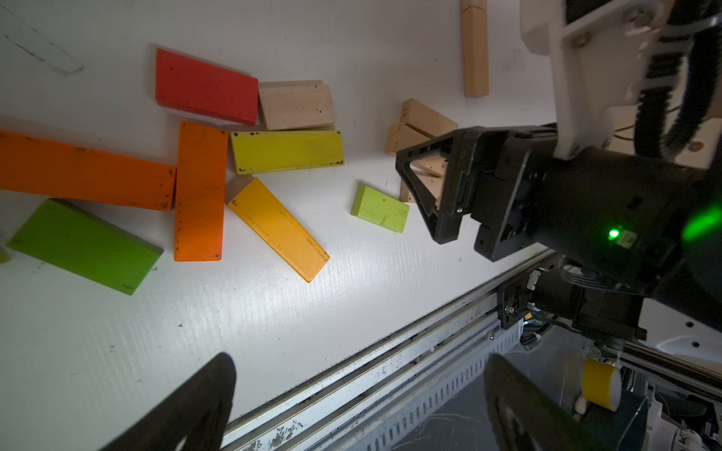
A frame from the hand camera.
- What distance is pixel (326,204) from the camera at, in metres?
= 0.236
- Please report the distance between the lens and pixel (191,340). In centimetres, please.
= 19.1
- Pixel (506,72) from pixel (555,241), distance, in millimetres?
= 308
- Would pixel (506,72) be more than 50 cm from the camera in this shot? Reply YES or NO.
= NO
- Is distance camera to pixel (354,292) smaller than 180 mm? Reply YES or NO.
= NO
